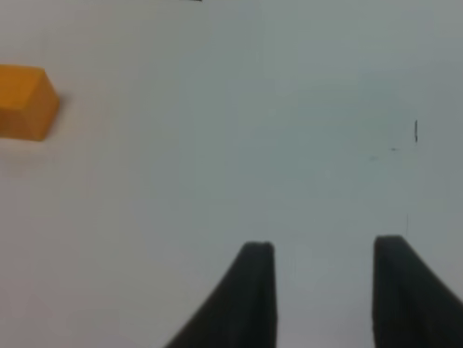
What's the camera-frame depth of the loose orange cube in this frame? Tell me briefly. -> Maybe 16.2 inches.
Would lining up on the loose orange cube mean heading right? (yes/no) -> No
